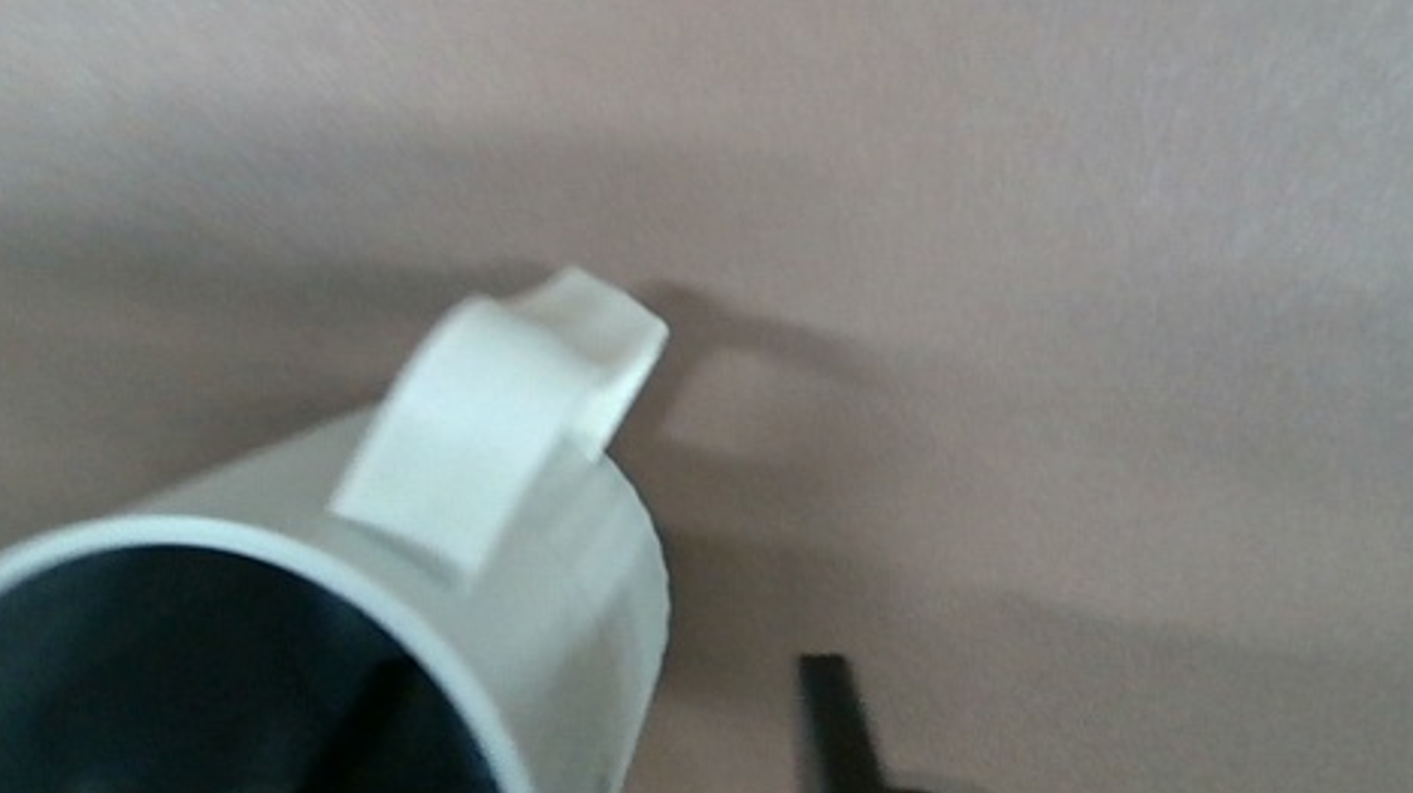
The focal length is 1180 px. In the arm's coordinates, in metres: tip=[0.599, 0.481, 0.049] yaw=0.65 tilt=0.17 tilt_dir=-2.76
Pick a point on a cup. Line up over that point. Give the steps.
Cup: at (473, 597)
Where the gripper would land: (614, 709)
Offset right in the picture ≈ -0.009 m
Offset up in the picture ≈ 0.026 m
Picture right, in the arm's axes = (cos(yaw), sin(yaw)) = (cos(0.65), sin(0.65)) = (0.796, 0.605)
Picture up, in the arm's axes = (-sin(yaw), cos(yaw)) = (-0.605, 0.796)
Move = offset right * picture right + offset up * picture up = -0.009 * (0.796, 0.605) + 0.026 * (-0.605, 0.796) = (-0.023, 0.015) m
New position = tip + move = (0.599, 0.481) + (-0.023, 0.015) = (0.576, 0.496) m
Length of the move = sqrt((-0.023)^2 + 0.015^2) = 0.027 m
Lined up already (within 0.02 m)? 0.027 >= 0.02, so no
